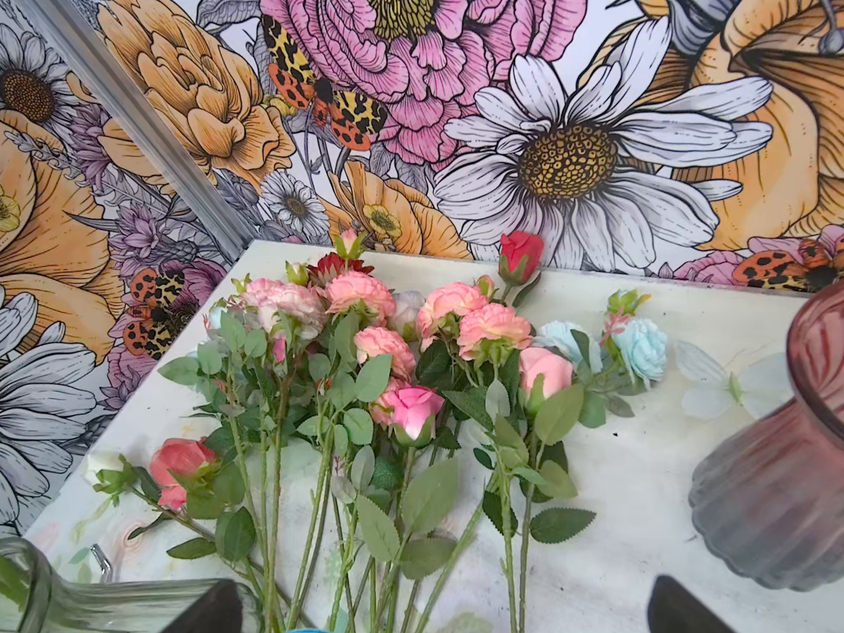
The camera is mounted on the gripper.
What is the projected distance from the fingertips to the stem at pixel <10, 591> along the approach direction?
Answer:
About 8.8 cm
So is the stem at pixel <10, 591> left of the fingers, or right of them?
Answer:
Left
